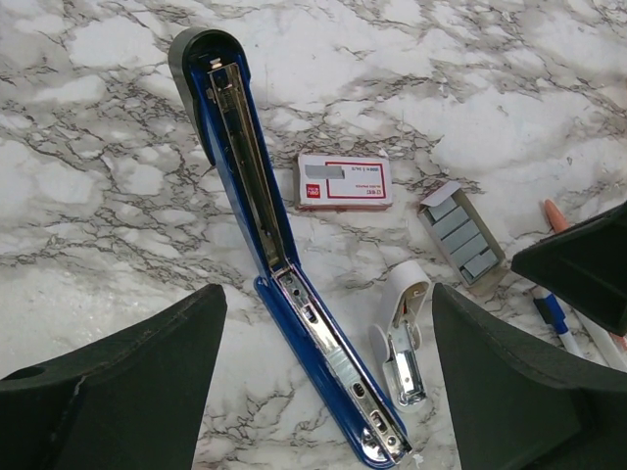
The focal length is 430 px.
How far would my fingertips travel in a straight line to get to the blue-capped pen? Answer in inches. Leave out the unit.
10.0
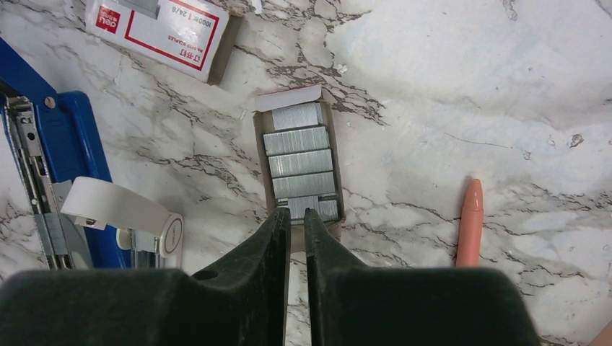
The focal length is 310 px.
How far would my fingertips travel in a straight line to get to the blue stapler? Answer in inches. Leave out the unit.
5.4
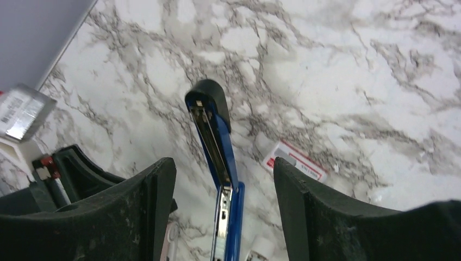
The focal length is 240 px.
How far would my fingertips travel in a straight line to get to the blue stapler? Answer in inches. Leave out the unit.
2.3
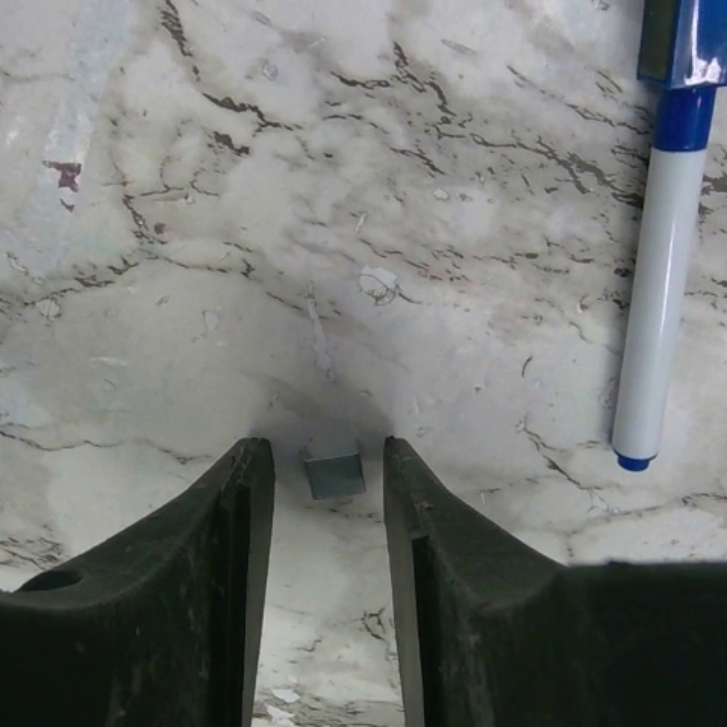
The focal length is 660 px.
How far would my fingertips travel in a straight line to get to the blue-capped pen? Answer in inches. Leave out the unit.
4.1
